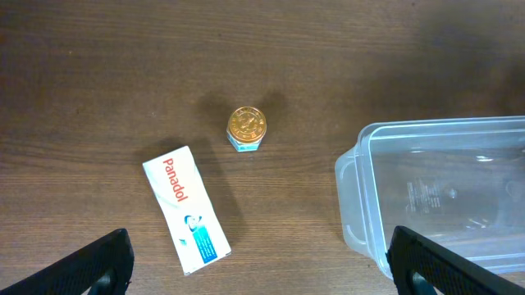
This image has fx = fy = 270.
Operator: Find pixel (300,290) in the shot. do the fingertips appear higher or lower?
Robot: higher
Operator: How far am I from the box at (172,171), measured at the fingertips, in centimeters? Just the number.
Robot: 20.4
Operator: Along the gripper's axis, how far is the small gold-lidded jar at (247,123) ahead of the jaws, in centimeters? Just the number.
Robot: 18.8
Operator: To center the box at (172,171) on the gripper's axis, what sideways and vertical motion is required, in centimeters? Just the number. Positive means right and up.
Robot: -9.4, -7.2
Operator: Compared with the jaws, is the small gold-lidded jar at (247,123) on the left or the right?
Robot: left
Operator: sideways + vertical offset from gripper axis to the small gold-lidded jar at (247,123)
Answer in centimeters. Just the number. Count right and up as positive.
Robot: -1.7, -2.6
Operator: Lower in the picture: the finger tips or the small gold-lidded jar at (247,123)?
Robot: the finger tips
